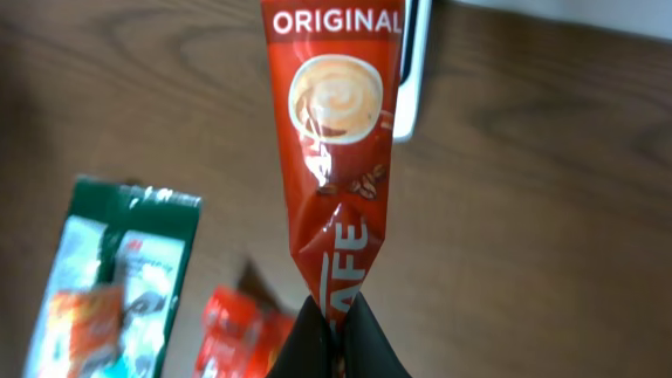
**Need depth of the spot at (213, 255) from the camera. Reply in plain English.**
The distance between the lens and the spot at (213, 255) is 355mm.

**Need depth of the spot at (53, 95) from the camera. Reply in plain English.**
The distance between the lens and the spot at (53, 95) is 394mm.

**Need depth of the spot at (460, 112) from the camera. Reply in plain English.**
The distance between the lens and the spot at (460, 112) is 343mm.

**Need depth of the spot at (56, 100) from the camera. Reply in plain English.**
The distance between the lens and the spot at (56, 100) is 393mm.

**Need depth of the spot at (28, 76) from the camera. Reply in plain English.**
The distance between the lens and the spot at (28, 76) is 400mm.

